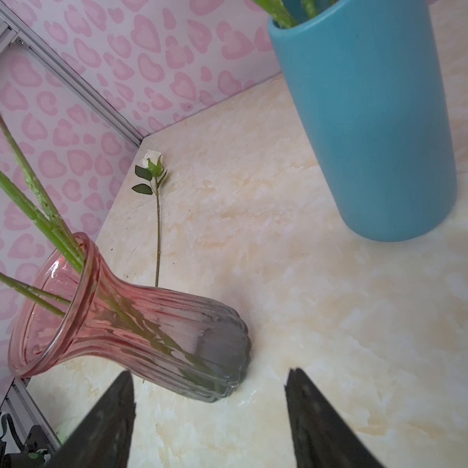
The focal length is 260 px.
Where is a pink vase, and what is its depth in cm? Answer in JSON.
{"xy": [173, 335], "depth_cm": 24.1}
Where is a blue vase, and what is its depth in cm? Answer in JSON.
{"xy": [357, 57], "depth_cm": 13.5}
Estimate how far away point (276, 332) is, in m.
0.296
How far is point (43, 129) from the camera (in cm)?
71.4
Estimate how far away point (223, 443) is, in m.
0.279
